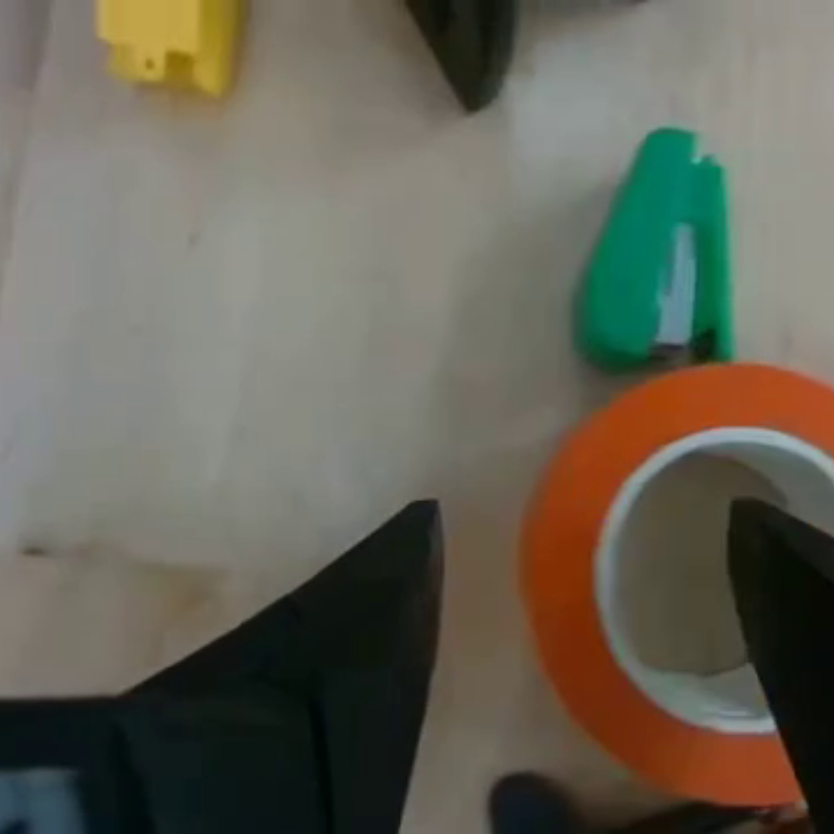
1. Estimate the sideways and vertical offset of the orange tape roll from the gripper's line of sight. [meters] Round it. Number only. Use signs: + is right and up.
[+0.01, -0.02]
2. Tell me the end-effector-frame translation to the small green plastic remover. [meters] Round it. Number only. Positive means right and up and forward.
[+0.01, +0.03, +0.02]
